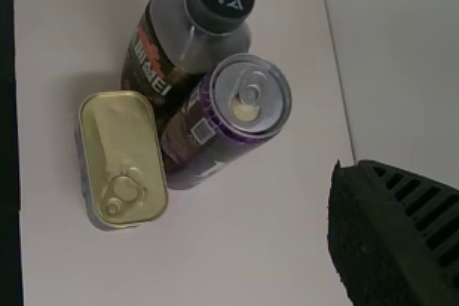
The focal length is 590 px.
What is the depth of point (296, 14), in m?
0.573
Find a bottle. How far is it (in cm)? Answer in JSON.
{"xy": [193, 27], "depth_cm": 37.0}
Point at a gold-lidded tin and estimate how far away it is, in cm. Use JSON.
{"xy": [118, 141], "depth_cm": 43.1}
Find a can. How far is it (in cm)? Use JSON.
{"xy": [236, 109], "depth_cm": 35.2}
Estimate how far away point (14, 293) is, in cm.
42.4
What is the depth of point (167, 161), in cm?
44.3
